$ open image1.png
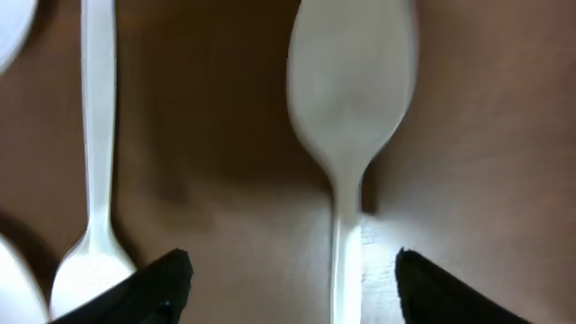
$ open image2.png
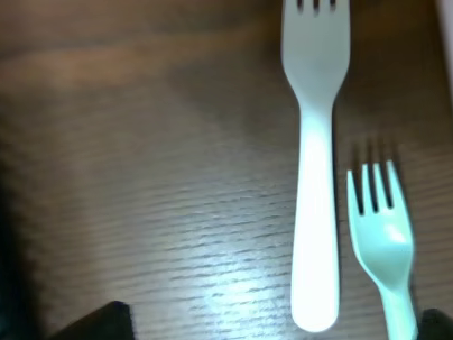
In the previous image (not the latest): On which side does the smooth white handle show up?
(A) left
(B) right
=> A
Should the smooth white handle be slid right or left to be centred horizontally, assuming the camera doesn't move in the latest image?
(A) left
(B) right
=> A
